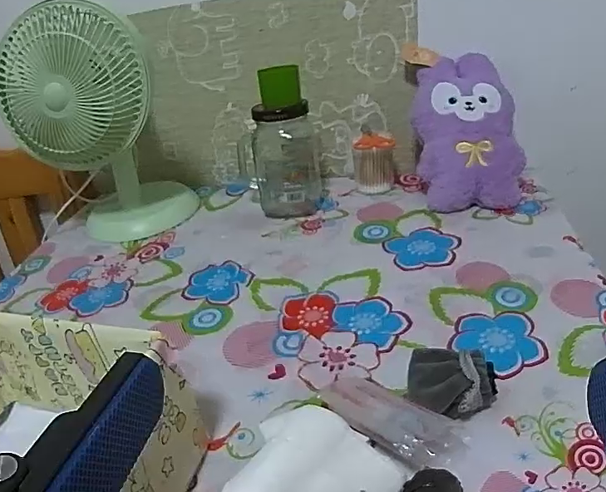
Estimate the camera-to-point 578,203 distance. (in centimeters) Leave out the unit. 73.8
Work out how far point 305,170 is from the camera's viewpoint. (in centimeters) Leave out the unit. 64.2
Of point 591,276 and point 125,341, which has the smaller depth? point 125,341
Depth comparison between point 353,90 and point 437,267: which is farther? point 353,90
